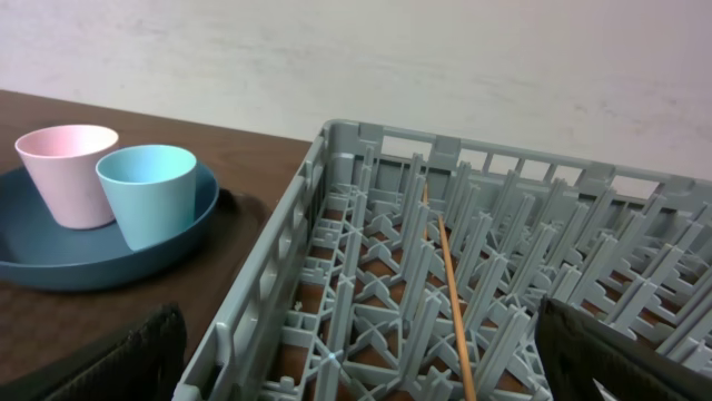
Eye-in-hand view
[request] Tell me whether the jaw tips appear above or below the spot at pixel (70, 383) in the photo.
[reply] above
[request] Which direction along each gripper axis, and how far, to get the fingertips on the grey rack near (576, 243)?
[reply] 0.27 meters right; 0.15 meters down; 0.30 meters forward
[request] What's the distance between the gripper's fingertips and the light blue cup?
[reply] 0.31 meters
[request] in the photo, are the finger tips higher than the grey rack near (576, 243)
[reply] nope
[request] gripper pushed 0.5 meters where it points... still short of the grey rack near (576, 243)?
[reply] nope
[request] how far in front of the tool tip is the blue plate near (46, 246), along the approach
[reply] 0.20 meters
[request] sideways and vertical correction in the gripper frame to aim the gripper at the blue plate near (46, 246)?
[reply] 0.28 meters left; 0.10 meters down
